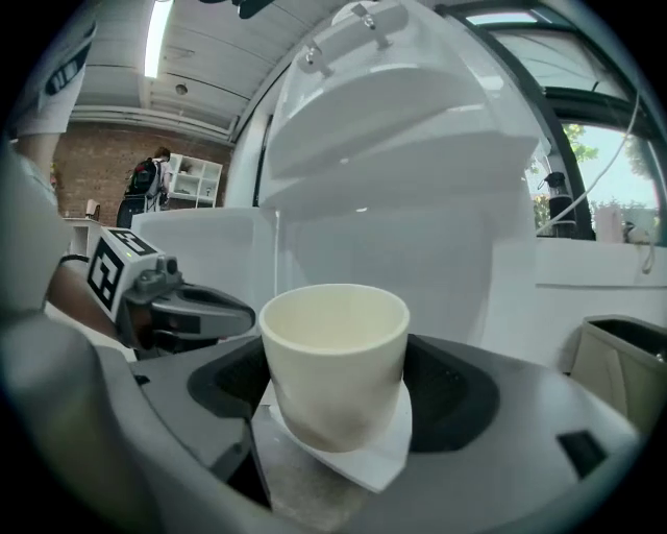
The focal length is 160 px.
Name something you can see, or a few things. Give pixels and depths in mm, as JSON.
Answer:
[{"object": "cup", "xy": [335, 359], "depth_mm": 48}]

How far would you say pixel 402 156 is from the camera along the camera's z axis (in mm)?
101

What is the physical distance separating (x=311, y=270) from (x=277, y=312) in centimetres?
13.9

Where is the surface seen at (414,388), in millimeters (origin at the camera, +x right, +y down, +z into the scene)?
(41, 64, 61)

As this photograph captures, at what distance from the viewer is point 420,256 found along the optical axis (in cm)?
13.5

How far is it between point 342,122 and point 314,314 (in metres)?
0.150

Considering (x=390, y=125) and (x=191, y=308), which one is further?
(x=191, y=308)

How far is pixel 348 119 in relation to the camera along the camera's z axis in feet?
0.333

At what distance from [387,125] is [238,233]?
23.5cm

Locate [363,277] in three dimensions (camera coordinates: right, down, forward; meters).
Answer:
(0.034, 0.018, 0.173)

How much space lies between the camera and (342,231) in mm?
184

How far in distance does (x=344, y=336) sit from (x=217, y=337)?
0.130 meters

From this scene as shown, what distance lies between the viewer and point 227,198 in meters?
2.312

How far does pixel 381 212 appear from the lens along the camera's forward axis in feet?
0.505

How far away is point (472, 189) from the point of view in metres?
0.098

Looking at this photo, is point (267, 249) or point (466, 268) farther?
point (267, 249)

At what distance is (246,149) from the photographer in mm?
1915
